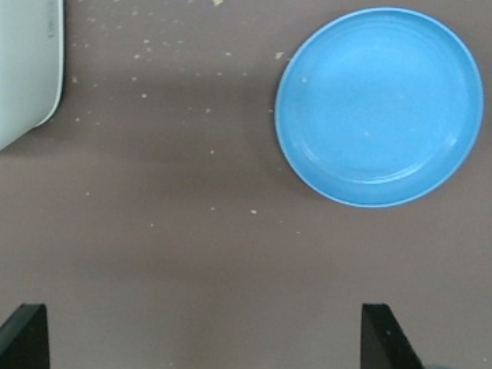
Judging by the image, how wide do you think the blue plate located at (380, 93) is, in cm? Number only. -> 19.7
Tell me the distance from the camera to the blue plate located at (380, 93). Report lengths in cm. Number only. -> 52.3
